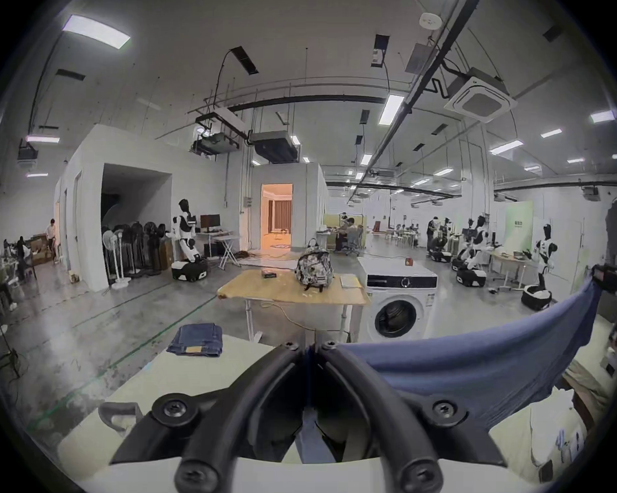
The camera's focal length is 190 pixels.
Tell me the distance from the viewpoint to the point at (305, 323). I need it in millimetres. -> ~2111 mm
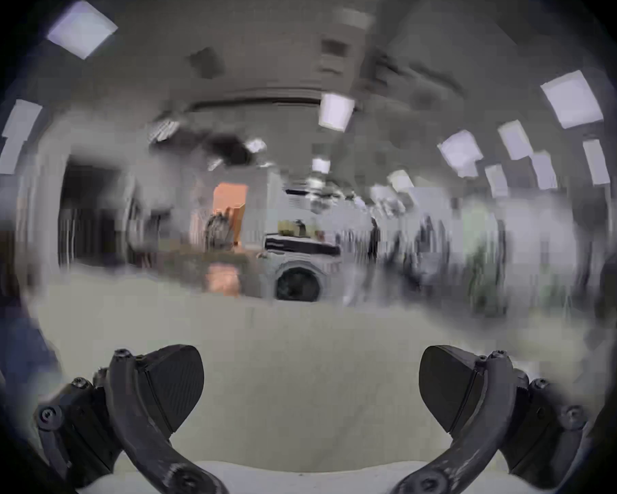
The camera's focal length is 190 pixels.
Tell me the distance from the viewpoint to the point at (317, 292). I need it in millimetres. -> ~1474 mm
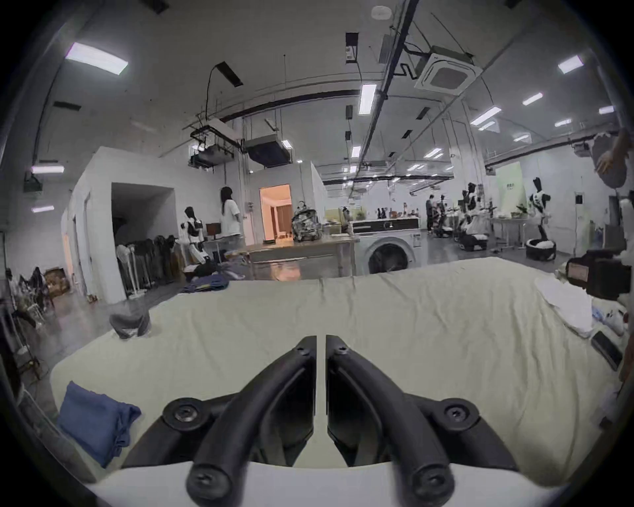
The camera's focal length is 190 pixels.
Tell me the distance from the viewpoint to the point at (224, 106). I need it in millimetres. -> ~3956 mm
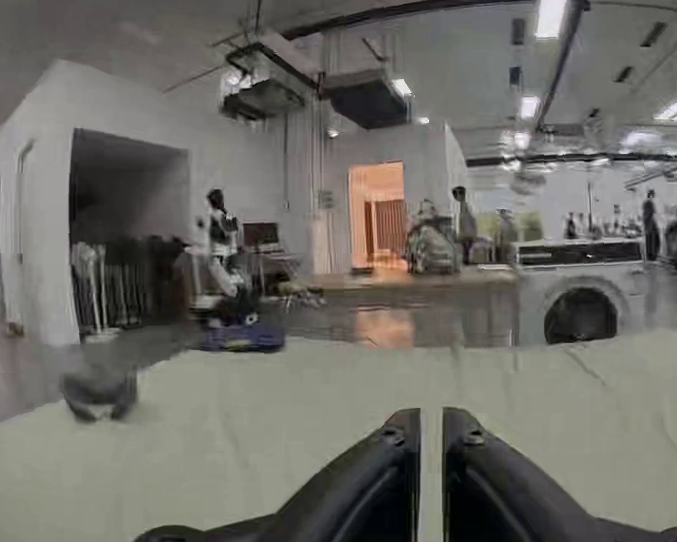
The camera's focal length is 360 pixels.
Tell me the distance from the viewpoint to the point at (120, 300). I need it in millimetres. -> ~4251 mm
